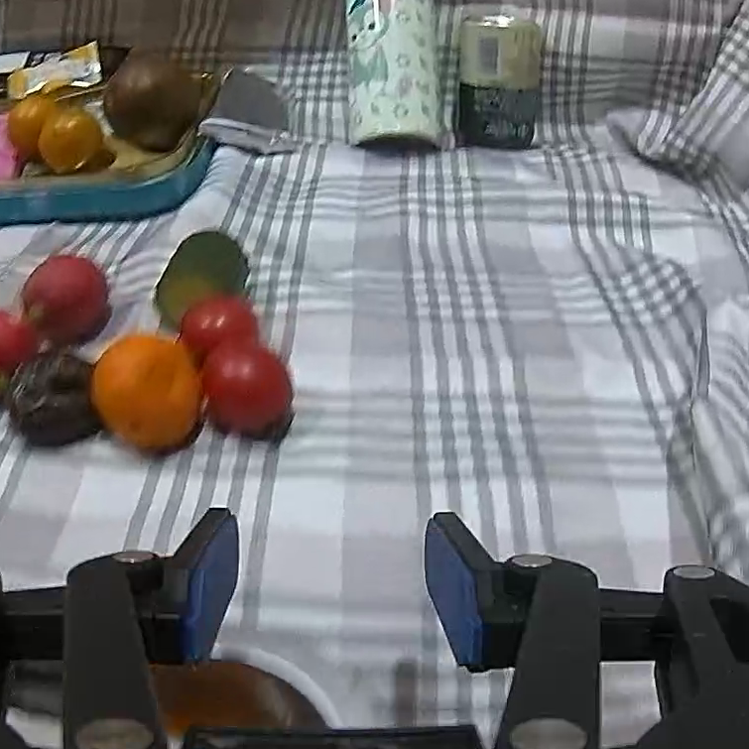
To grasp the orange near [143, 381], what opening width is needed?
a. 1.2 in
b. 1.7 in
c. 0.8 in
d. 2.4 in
b
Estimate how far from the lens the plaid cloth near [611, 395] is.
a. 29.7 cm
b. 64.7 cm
a
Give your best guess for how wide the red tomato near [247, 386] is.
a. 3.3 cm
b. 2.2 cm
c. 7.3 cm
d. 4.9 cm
a
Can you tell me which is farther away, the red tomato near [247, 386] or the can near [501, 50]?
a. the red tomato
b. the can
b
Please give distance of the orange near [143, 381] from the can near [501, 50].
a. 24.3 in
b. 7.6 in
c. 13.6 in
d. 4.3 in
c
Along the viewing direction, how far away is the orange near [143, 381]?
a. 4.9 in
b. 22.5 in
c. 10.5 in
c
